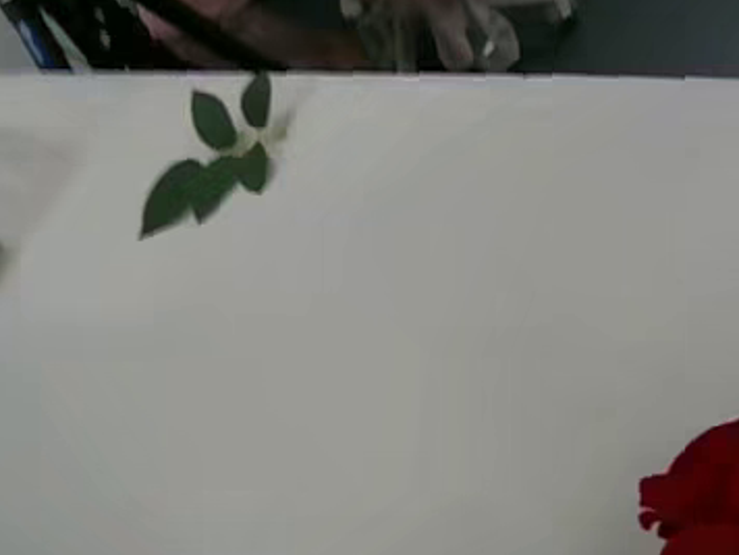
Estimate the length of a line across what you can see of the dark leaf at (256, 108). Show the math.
Real size ≈ 3.9 cm
Endpoints: (256, 75), (256, 127)
Size in the image = 127 - 75 = 52 px
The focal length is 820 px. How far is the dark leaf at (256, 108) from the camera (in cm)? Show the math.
Distance from the camera = focal length · real size / size in the image = 820 · 3.9 / 52 = 61.5 cm
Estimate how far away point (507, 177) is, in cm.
47.2
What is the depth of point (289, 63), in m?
1.676
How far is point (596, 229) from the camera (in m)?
0.420
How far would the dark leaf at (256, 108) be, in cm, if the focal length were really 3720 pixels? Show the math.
Distance from the camera = focal length · real size / size in the image = 3720 · 3.9 / 52 = 279.0 cm
